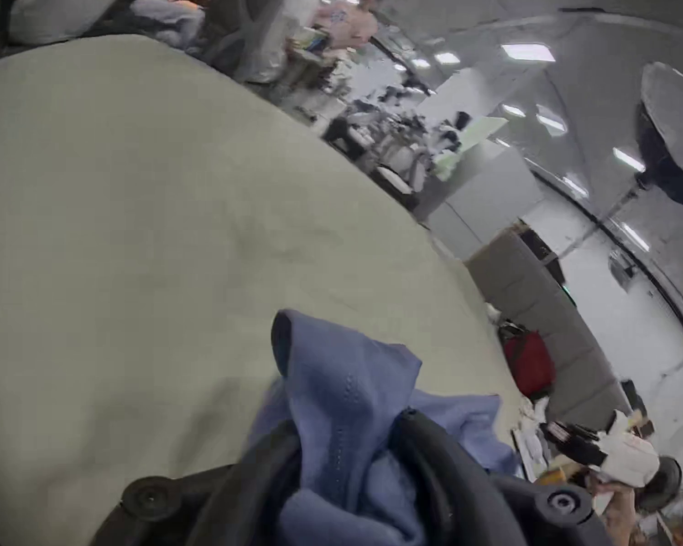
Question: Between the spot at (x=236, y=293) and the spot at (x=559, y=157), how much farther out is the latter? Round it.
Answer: About 4.99 m.

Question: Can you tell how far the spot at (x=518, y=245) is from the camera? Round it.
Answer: About 1.13 m.

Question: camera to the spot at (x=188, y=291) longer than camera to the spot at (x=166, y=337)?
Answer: Yes.

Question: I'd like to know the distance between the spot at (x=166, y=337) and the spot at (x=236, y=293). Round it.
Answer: About 0.09 m.

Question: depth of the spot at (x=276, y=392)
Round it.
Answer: About 0.20 m.

